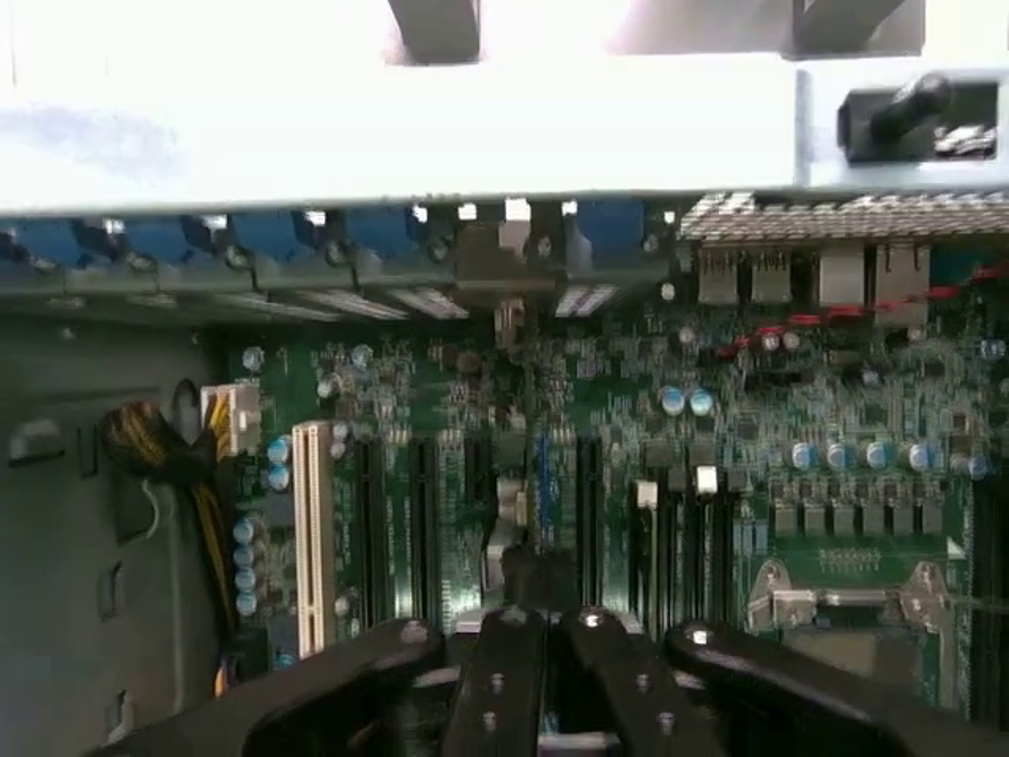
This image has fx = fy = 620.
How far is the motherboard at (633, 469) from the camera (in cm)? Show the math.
Physical size ~ 27.5 cm
Opposite edges: (246, 457), (991, 481)
Apparent size = sqrt((991 - 246)**2 + (481 - 457)**2) = 745 px
Distance from the camera = focal length * physical size / apparent size = 620 * 27.5 / 745 = 22.9 cm
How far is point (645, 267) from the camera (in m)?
0.121
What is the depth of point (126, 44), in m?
0.247
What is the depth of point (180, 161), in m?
0.081
